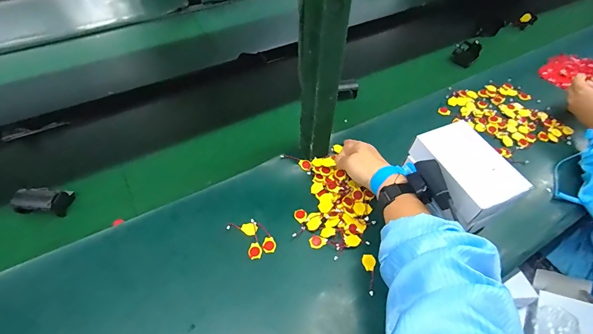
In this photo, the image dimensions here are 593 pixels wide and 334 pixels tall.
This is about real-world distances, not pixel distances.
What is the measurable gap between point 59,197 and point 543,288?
2.882 ft

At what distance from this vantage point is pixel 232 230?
48.0cm

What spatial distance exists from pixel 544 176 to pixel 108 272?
76.5cm

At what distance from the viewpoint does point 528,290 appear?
566 mm

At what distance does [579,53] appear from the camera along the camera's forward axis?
2.852 ft

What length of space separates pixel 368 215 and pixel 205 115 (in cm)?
43.9

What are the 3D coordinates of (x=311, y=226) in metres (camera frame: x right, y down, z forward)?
(0.024, 0.094, 0.489)

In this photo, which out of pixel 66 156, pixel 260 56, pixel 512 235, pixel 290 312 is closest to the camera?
pixel 290 312

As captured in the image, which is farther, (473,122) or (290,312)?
(473,122)

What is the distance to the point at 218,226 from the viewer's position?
48.6 cm

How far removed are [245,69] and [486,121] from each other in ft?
1.855

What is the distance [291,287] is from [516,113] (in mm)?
620

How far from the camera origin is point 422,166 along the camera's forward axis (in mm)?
425

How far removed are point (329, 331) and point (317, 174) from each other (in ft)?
0.798

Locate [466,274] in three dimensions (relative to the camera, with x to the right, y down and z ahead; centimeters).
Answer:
(16.0, 10.1, 29.0)

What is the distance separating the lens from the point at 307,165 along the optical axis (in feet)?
1.828

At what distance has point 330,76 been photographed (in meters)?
0.436

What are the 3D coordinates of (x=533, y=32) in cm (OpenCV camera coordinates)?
(70.4, -40.0, 91.7)

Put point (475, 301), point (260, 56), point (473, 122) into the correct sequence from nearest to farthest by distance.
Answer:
1. point (475, 301)
2. point (473, 122)
3. point (260, 56)

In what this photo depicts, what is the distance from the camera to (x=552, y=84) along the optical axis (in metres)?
0.765

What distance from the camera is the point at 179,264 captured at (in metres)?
0.453

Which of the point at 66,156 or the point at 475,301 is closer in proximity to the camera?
the point at 475,301

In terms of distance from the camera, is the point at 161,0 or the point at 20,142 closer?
the point at 20,142
